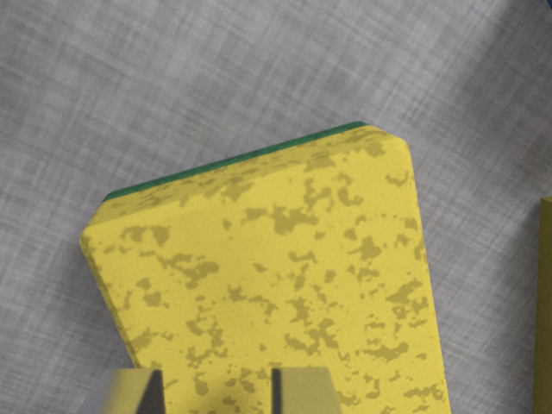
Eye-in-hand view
From the camera, how far is pixel <198, 220>?
A. 0.162 meters
B. 0.085 meters
B
Tell me how far into the scene the sponge at <277, 276> sits, measured from the camera.
A. 0.091 meters
B. 0.050 meters
C. 0.027 meters
D. 0.015 meters
A
What's the distance from my viewpoint to pixel <435, 293>?
A. 0.129 meters
B. 0.079 meters
A
How big is the depth gap between pixel <529, 327> and pixel <473, 97>?
A. 0.046 meters
B. 0.025 meters
C. 0.014 meters
B
